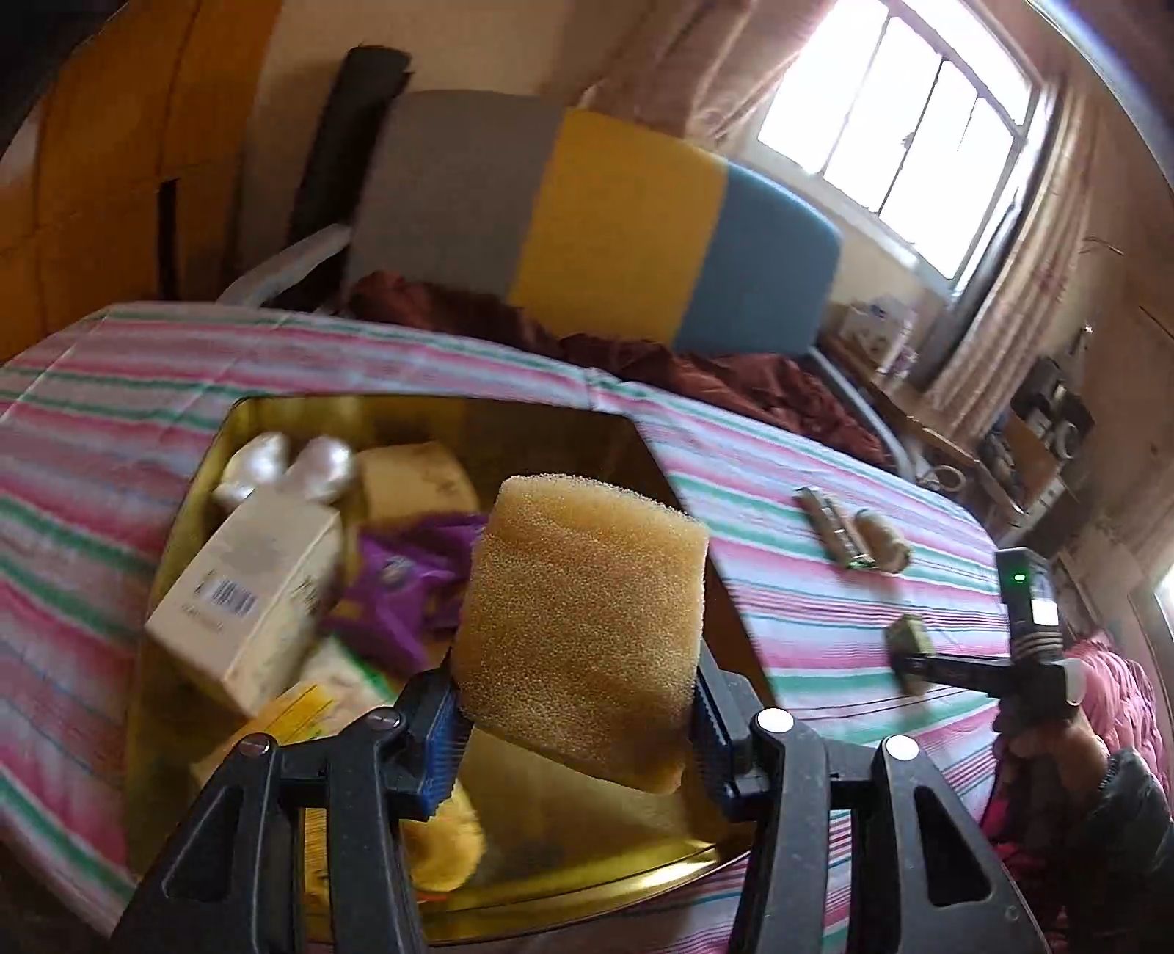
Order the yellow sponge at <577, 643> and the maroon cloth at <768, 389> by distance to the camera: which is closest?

The yellow sponge is nearer the lens.

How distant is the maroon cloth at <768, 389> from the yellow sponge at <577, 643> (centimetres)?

approx 66.2 centimetres

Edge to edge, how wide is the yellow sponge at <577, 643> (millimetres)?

The yellow sponge at <577, 643>: about 52 millimetres.

